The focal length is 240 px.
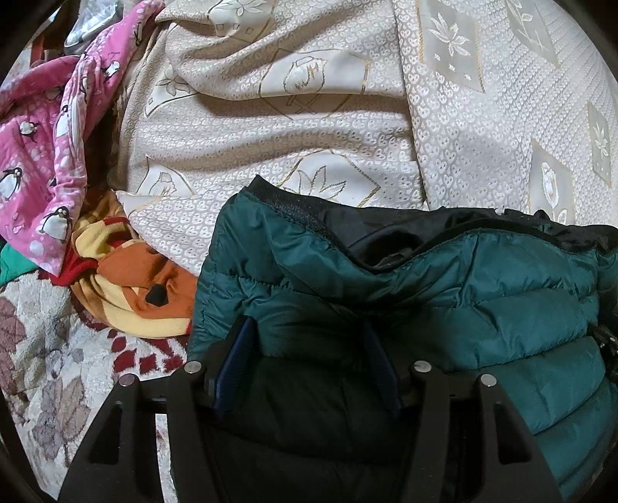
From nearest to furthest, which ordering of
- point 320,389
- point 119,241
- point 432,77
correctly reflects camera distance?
1. point 320,389
2. point 432,77
3. point 119,241

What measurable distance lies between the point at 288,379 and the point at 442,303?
0.09 metres

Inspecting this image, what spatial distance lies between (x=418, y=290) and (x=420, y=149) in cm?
14.2

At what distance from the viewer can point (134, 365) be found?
16.6 cm

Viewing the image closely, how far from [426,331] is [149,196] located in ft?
1.04

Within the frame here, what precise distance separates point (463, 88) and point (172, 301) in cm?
35.7

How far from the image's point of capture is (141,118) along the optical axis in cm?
24.6

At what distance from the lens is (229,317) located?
0.357 ft

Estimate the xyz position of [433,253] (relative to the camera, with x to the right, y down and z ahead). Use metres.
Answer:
(0.061, -0.003, 0.106)

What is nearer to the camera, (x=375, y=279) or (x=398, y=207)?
(x=375, y=279)

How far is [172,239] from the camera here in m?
0.20

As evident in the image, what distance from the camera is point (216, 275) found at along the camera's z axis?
0.11 m

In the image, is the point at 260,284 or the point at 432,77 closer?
the point at 260,284

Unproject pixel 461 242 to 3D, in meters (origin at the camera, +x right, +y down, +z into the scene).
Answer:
(0.083, -0.009, 0.110)

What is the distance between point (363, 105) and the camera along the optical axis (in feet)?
0.73

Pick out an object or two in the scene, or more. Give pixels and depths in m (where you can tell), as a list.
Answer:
- pink penguin-print cloth [42,154]
- cream patterned bedspread [309,127]: 0.209 m
- green puffer jacket [444,301]: 0.111 m

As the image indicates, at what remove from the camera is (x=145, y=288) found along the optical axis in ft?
0.63

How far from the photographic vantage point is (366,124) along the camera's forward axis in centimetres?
20.1
